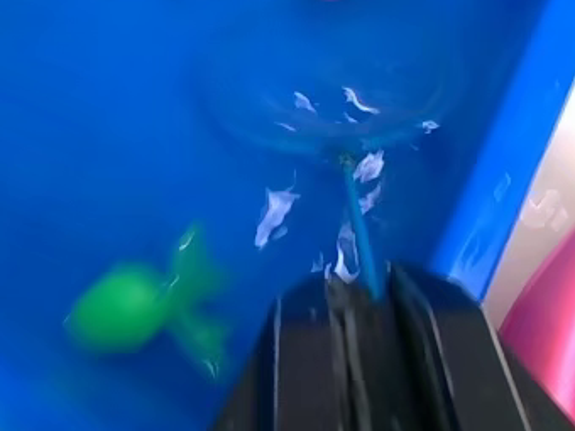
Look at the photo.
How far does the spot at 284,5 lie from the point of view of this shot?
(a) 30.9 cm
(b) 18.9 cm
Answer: b
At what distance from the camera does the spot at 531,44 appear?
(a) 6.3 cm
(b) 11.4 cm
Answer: b
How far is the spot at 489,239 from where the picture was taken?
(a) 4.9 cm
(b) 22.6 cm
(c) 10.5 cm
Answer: c
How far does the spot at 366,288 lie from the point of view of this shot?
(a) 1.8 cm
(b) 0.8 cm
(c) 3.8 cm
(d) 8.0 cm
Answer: d
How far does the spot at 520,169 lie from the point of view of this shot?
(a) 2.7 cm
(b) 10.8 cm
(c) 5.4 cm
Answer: b
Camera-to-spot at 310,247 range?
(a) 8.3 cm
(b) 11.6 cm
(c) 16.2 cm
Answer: c
